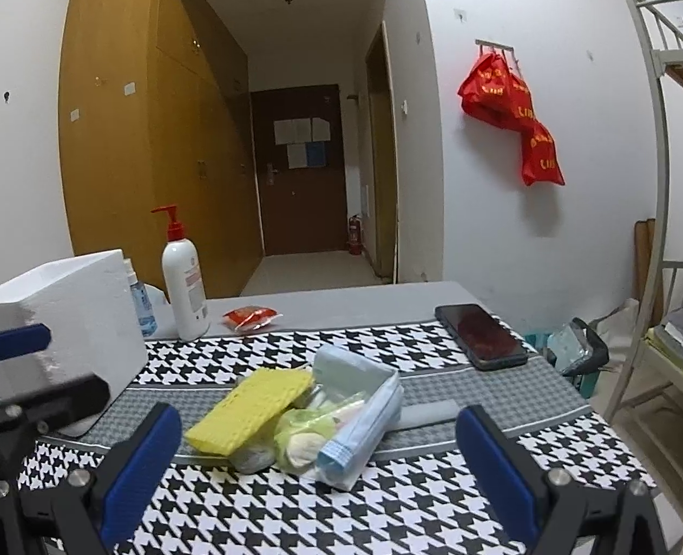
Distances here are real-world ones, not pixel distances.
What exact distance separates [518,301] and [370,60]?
2.250 metres

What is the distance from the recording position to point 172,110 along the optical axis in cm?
147.4

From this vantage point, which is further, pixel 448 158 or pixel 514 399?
pixel 448 158

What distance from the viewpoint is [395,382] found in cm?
24.8

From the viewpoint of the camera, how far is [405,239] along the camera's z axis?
202.9 cm

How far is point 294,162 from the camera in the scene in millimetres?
3725

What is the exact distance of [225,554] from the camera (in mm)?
151

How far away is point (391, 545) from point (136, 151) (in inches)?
65.22

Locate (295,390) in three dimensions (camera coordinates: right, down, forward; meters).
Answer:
(-0.038, 0.095, 0.267)

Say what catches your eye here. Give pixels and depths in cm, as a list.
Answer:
- white foam box (63, 321): 24.0 cm

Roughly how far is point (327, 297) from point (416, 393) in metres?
0.297

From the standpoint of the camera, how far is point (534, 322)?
151.9 centimetres

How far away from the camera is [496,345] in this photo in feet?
1.235

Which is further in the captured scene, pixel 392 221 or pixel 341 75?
pixel 341 75

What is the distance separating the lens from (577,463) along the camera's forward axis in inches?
7.80

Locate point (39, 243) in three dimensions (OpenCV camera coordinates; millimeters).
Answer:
(-1418, -213, 1084)

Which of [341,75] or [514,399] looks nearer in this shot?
[514,399]

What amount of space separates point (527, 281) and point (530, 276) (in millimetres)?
28
